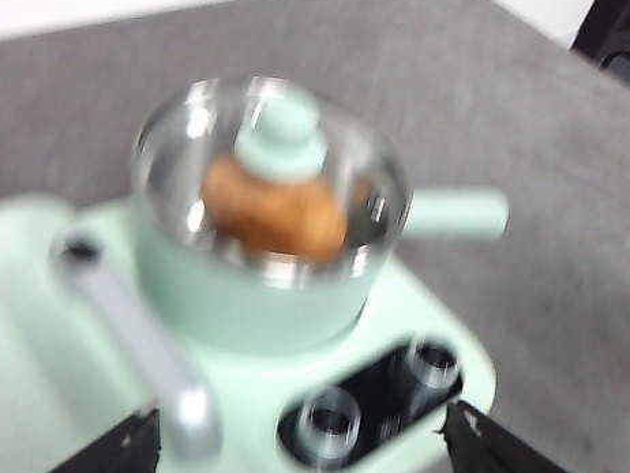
Question: What lateral offset do the fingertips have to make up to be aligned with the orange-brown lumpy potato, in cm?
Answer: Left by 1.9 cm.

Question: tcp to the orange-brown lumpy potato along the approach axis, how far
Use cm.
Answer: 23.5 cm.

